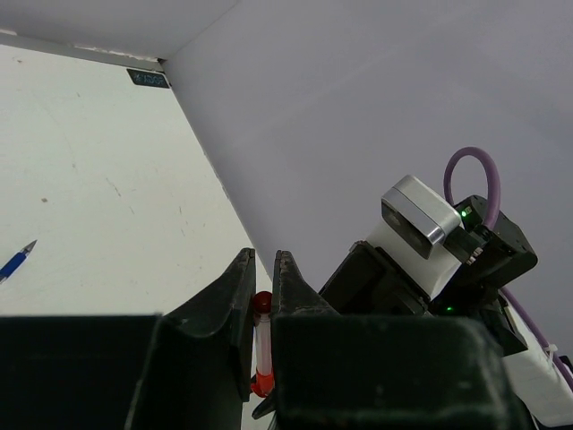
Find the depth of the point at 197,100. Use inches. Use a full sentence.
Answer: The point at 197,100 has a depth from the camera of 32 inches.
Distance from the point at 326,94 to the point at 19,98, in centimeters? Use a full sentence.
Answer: The Euclidean distance from the point at 19,98 to the point at 326,94 measures 52 centimeters.
